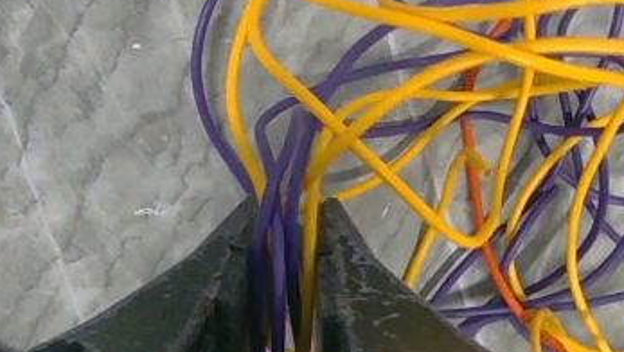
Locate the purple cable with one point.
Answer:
(281, 308)

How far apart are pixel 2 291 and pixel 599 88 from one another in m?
0.13

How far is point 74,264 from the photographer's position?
147mm

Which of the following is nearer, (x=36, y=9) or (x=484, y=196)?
(x=36, y=9)

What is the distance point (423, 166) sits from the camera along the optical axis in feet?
0.53

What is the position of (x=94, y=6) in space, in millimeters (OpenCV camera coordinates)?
(-39, -31, 138)

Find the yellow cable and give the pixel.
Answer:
[569,56]

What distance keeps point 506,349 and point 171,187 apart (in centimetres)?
8.4

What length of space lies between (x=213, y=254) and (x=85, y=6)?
0.181 ft

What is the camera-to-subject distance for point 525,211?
0.17 metres

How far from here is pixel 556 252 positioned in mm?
174

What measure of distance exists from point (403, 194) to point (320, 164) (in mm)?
18

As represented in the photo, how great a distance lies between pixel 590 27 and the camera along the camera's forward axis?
16.4 centimetres

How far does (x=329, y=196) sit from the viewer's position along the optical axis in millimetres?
149

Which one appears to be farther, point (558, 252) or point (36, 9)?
point (558, 252)

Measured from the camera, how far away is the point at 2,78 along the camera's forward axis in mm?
137

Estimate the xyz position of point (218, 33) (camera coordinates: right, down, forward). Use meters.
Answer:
(-0.017, -0.027, 0.145)

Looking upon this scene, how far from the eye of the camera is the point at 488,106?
0.16 m

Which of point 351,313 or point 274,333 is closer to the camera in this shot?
point 351,313
